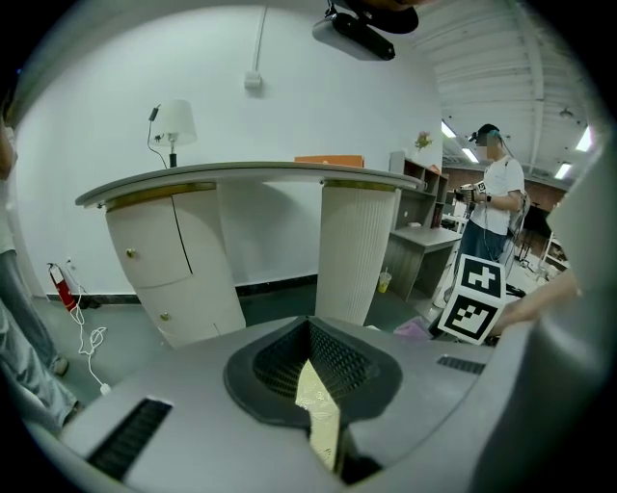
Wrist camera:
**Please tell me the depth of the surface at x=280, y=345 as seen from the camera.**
Measured from the camera, the surface at x=280, y=345 is 7.0cm away.

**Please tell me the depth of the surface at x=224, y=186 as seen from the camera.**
Measured from the camera, the surface at x=224, y=186 is 68.2cm away.

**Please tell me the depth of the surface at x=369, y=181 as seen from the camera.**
Measured from the camera, the surface at x=369, y=181 is 37.8cm away.

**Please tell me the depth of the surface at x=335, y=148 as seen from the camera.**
Measured from the camera, the surface at x=335, y=148 is 78.9cm away.

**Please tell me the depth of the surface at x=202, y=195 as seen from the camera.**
Measured from the camera, the surface at x=202, y=195 is 35.5cm away.

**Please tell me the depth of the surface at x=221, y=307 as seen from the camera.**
Measured from the camera, the surface at x=221, y=307 is 47.7cm away.

